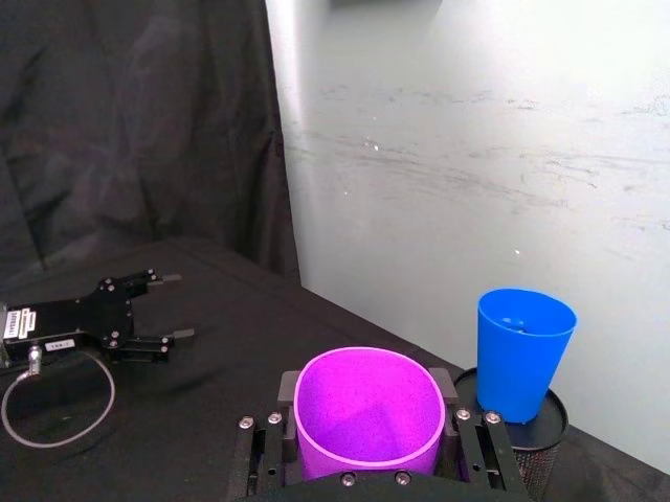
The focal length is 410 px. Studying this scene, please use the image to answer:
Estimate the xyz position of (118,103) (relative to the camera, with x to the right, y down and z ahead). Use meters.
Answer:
(-0.390, -0.270, 0.741)

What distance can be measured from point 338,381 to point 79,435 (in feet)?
1.050

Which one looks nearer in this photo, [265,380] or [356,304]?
[265,380]

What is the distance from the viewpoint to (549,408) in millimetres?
305

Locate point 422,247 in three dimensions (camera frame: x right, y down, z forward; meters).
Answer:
(0.181, -0.009, 0.849)

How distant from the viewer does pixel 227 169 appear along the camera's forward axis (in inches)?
35.38

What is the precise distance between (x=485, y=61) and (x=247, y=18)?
490 millimetres

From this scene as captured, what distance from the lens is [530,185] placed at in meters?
0.661

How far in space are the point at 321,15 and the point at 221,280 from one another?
59.0 cm

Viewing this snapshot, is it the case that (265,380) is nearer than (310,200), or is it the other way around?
(265,380)

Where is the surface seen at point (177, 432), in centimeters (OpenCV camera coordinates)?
(-15.4, 17.8, 40.2)

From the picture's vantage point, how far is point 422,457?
0.403 feet

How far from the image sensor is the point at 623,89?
0.541 m

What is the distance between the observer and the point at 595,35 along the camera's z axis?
546 millimetres

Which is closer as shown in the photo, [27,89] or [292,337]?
[292,337]

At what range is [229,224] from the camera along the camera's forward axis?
3.085 ft

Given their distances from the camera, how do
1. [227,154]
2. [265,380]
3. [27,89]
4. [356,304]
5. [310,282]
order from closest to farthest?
[265,380]
[27,89]
[227,154]
[356,304]
[310,282]

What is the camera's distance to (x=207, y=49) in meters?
0.801

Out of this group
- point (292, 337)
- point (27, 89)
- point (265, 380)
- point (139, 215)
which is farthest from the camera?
point (139, 215)

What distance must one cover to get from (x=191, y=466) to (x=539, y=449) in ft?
0.945

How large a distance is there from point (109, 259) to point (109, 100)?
0.293 metres

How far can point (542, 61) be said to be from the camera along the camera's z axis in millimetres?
597

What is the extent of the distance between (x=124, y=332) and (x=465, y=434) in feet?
1.094
